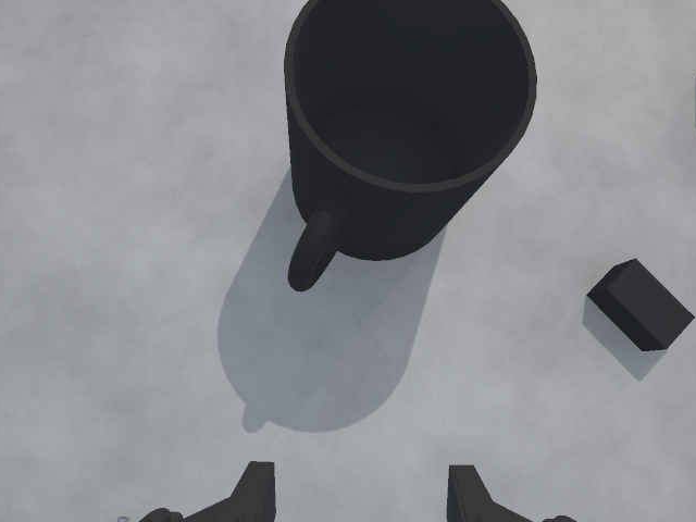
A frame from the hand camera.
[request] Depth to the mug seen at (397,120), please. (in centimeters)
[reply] 31.3 centimeters
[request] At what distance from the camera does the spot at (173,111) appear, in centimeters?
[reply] 30.9 centimeters
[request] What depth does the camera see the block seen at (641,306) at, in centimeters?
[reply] 28.2 centimeters
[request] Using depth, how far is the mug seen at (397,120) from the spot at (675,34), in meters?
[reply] 0.188 meters
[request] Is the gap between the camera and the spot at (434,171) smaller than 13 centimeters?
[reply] no
